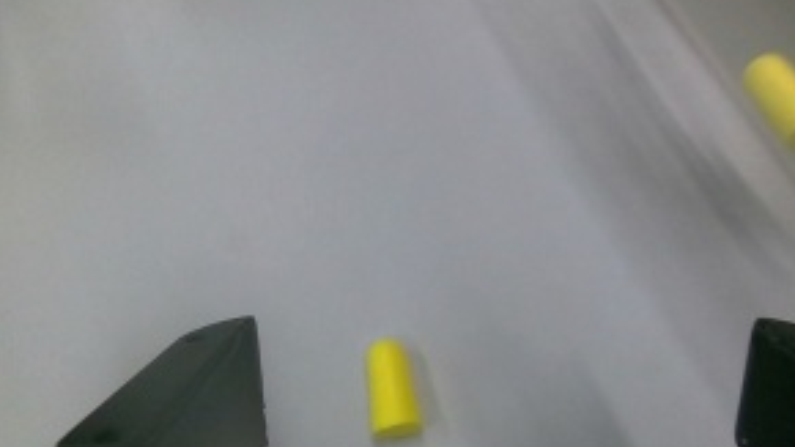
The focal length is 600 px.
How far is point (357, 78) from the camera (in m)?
0.200
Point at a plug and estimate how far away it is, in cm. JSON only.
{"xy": [396, 390], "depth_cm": 14.7}
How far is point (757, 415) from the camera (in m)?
0.090
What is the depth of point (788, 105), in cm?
13.8
